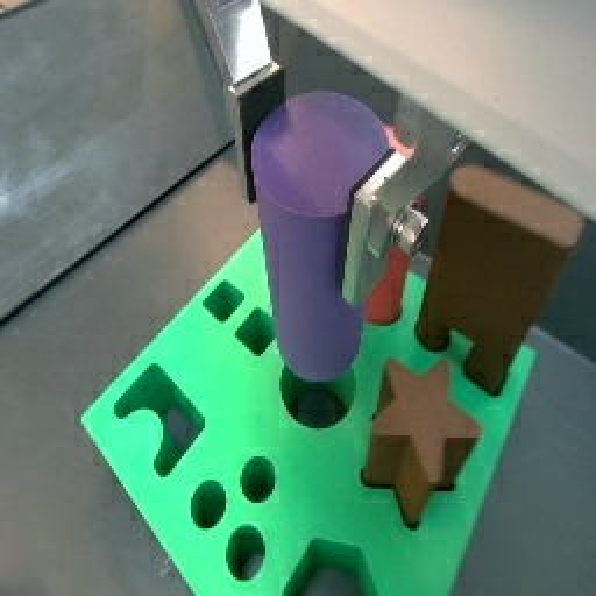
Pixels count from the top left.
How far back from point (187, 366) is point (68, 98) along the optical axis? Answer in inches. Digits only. 6
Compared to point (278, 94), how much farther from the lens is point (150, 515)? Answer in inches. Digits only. 3
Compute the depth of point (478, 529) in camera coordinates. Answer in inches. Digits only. 10
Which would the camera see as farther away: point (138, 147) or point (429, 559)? point (138, 147)
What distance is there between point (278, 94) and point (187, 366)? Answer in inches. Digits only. 7
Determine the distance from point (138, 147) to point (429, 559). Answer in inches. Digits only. 17
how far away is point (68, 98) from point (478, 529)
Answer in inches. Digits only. 20
